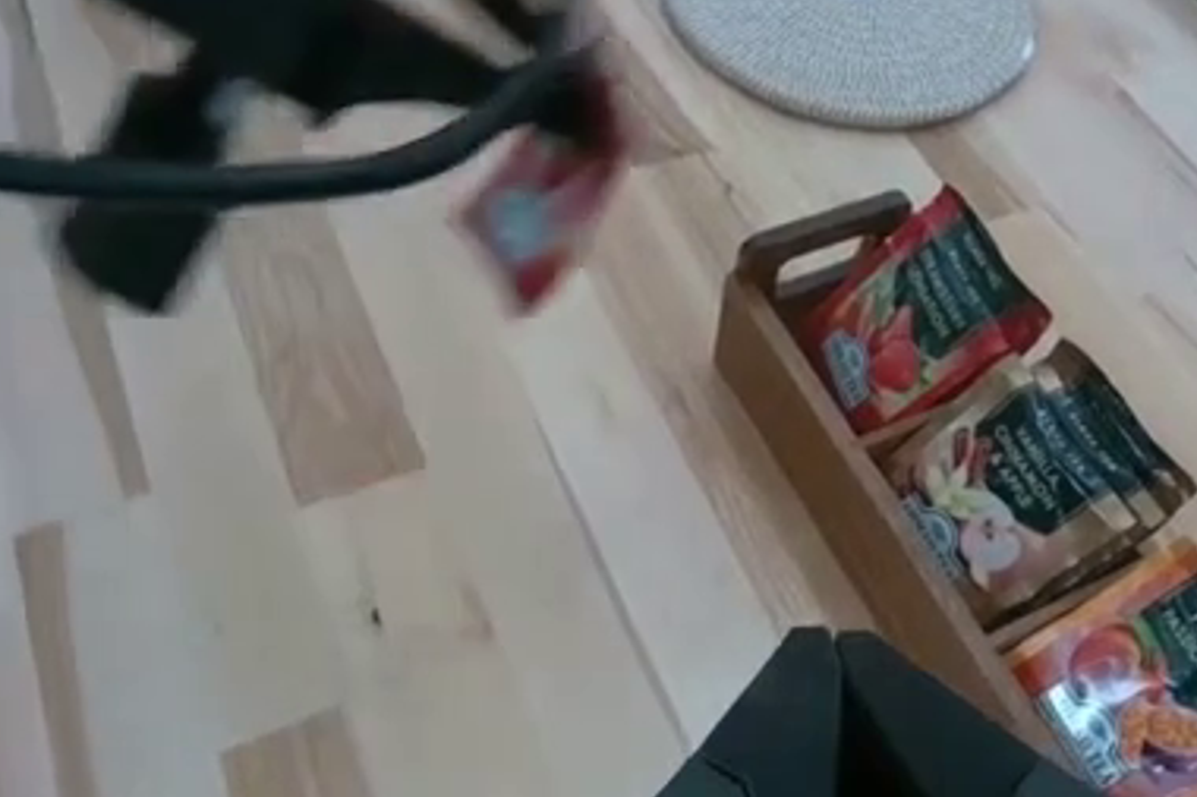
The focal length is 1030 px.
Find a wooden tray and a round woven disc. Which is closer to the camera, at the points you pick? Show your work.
Wooden tray: pixel (924, 619), depth: about 32.3 cm
Round woven disc: pixel (852, 14), depth: about 52.1 cm
Compare the depths: 32.3 < 52.1
Closer to the camera: wooden tray
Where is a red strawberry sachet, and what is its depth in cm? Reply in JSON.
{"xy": [930, 313], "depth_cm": 35.2}
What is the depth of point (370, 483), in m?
0.361
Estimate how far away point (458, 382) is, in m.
0.388
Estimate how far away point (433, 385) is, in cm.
38.5
